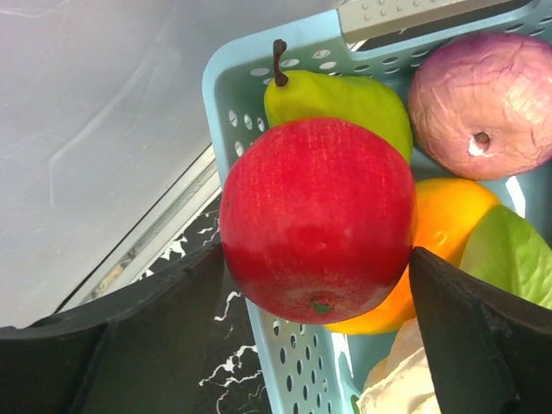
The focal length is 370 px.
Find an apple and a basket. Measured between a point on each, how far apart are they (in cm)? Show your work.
Apple: pixel (317, 203), depth ~ 11.0 cm
Basket: pixel (317, 362), depth ~ 22.9 cm
Gap in the image plane ~ 9.6 cm
Depth gap = 22.9 - 11.0 = 11.9 cm
Straight-line distance = sqrt(gap in the image plane**2 + depth gap**2) = sqrt(9.6**2 + 11.9**2) = 15.3 cm
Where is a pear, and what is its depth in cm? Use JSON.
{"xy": [304, 94], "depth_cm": 15.3}
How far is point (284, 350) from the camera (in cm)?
18.9
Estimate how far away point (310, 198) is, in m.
0.111
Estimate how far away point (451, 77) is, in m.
0.166
